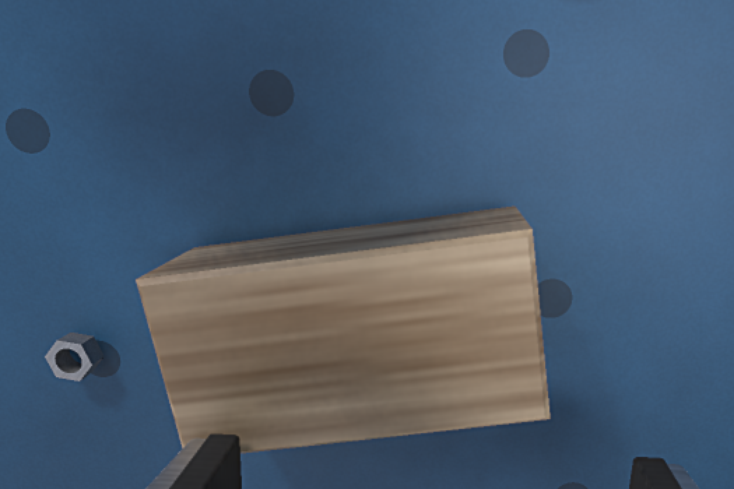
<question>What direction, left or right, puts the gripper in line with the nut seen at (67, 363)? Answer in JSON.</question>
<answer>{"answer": "left"}</answer>
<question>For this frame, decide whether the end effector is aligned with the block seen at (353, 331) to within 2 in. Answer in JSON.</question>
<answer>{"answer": true}</answer>
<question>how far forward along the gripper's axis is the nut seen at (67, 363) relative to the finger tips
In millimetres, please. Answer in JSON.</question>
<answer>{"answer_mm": 25}</answer>
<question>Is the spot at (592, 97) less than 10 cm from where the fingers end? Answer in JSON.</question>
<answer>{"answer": true}</answer>
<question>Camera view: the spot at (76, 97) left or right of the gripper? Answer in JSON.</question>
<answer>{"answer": "left"}</answer>
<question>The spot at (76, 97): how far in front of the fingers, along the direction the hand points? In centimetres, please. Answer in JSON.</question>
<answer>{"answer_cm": 2.8}</answer>
